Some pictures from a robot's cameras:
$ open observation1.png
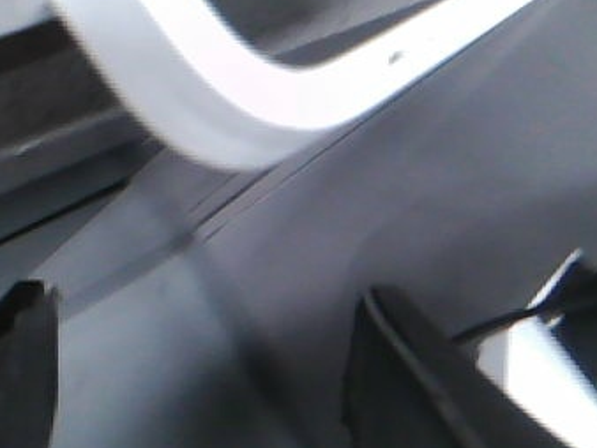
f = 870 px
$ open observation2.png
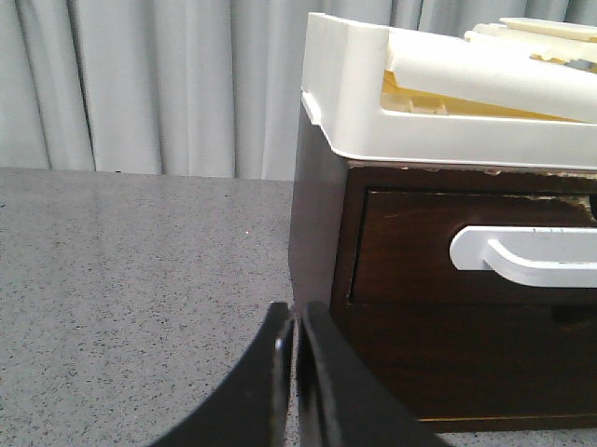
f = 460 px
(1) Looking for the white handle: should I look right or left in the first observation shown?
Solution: left
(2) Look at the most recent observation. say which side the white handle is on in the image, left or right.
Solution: right
